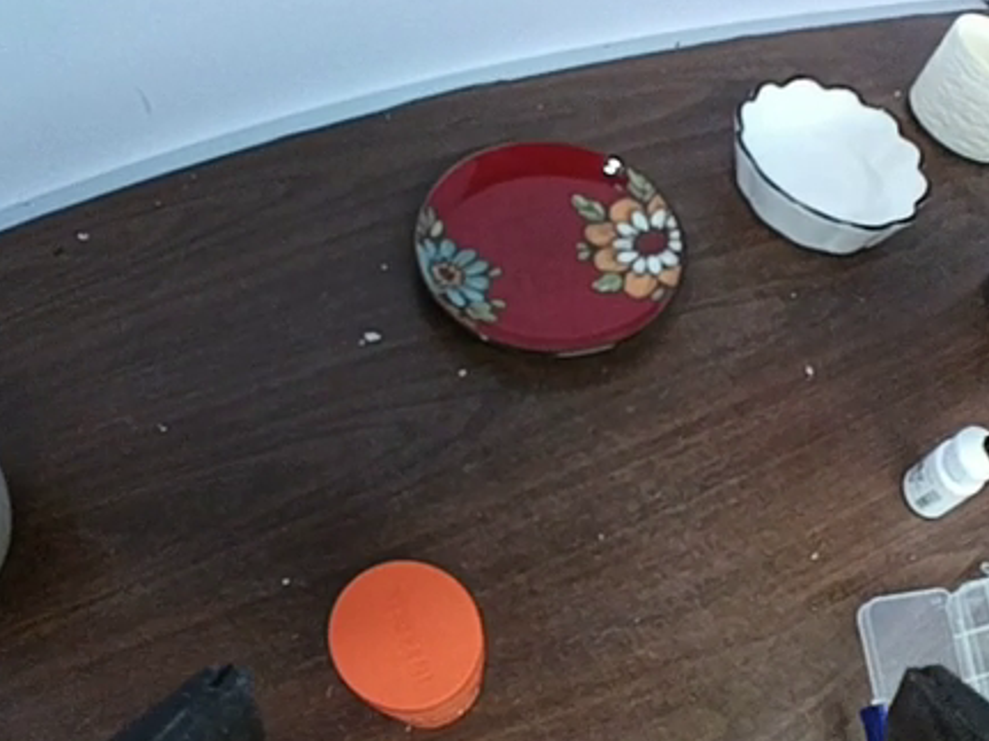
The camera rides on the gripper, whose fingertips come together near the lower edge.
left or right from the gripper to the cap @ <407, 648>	left
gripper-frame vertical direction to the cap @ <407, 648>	down
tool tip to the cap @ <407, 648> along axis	10.6 centimeters
